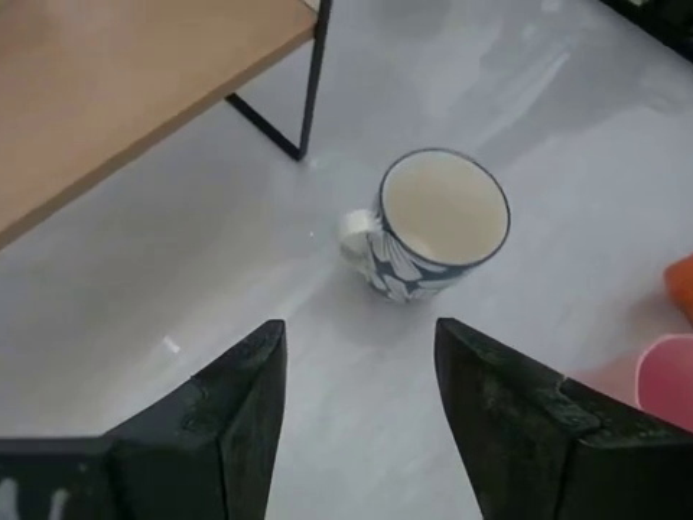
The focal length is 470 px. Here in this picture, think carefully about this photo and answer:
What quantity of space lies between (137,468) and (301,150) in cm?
38.3

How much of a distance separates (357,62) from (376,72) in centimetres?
2.2

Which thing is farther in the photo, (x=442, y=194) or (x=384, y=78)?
(x=384, y=78)

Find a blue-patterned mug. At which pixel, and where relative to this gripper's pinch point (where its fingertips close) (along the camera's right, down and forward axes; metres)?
(432,224), offset (0.048, -0.042, 0.182)

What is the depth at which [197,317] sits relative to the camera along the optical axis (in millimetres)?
347

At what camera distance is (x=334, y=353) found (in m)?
0.355

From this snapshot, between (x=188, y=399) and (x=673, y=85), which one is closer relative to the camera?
(x=188, y=399)

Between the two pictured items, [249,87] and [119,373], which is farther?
[249,87]

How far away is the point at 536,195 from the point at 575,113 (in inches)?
4.77

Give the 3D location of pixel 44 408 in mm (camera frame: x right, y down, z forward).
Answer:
(-206, 101, 303)

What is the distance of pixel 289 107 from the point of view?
1.438ft

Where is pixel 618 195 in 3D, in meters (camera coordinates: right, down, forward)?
(0.262, -0.062, 0.464)

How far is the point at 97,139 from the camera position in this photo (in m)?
0.225

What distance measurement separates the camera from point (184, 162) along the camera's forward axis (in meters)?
0.396

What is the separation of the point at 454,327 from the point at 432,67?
448 millimetres

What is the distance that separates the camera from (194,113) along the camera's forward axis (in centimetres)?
24.8

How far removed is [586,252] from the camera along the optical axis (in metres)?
0.431

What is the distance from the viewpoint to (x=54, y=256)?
1.131 ft
